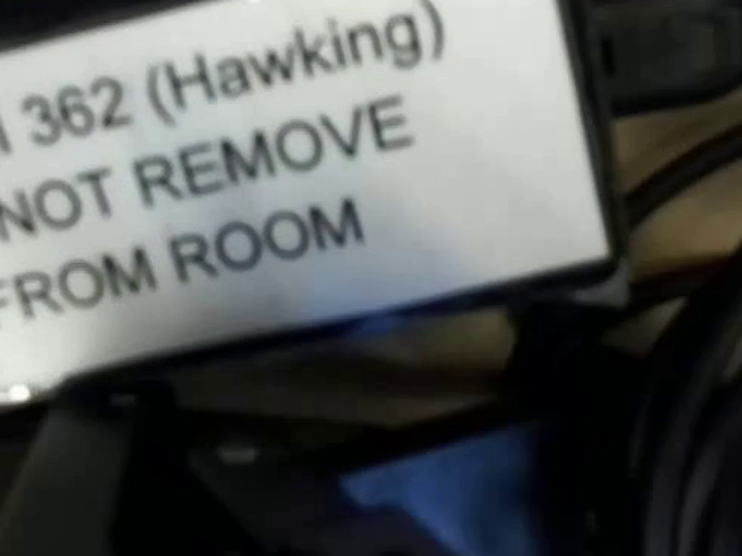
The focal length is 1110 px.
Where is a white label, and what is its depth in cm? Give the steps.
Location: (281, 159)
Opposite edges: (86, 31), (163, 353)
Size in the image = √((163 − 86)² + (353 − 31)²) = 331 px
Physical size ≈ 3.8 cm
Distance from the camera = focal length × physical size ÷ size in the image = 1110 × 3.8 ÷ 331 = 12.7 cm
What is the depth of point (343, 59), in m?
0.122
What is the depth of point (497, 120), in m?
0.126
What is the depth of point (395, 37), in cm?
12.2
